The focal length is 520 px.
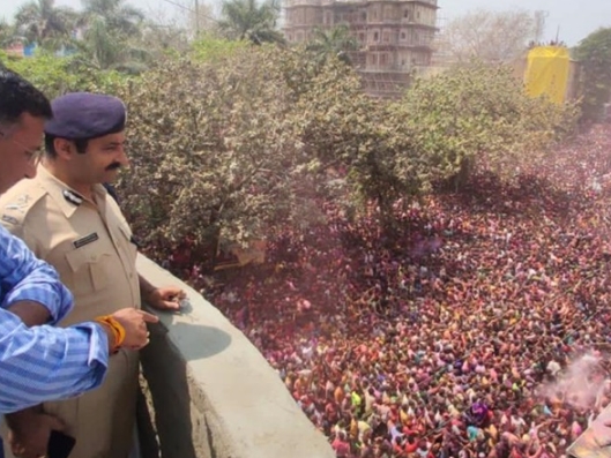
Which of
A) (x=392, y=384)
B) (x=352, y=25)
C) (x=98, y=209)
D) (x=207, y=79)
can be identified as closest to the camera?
(x=98, y=209)

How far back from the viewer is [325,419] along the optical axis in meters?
6.27

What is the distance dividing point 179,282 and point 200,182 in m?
6.08

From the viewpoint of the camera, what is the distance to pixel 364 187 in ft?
38.1

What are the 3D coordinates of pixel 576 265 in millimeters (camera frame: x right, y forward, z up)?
(5967, 11442, -801)

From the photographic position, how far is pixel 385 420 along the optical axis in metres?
6.21

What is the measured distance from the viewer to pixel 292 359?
7581 mm

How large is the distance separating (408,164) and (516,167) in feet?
28.1

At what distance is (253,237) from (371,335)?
2593mm

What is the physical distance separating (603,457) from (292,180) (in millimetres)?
5997

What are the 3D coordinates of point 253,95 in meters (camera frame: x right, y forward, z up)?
(-1.11, 10.88, 2.87)

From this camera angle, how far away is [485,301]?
31.4 feet

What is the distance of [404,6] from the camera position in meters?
41.8

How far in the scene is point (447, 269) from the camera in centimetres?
1099

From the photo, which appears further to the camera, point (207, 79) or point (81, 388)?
point (207, 79)

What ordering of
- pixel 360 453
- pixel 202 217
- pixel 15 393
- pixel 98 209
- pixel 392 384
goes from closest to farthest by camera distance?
pixel 15 393 → pixel 98 209 → pixel 360 453 → pixel 392 384 → pixel 202 217

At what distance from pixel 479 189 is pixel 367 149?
7.65 meters

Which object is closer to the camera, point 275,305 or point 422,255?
point 275,305

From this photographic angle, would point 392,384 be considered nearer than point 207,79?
Yes

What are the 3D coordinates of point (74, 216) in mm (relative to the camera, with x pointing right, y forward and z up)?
(-847, 1894, 48)

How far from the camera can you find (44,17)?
30.8 metres

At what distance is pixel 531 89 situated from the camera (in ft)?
115

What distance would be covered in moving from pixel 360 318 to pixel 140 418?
7.17 m
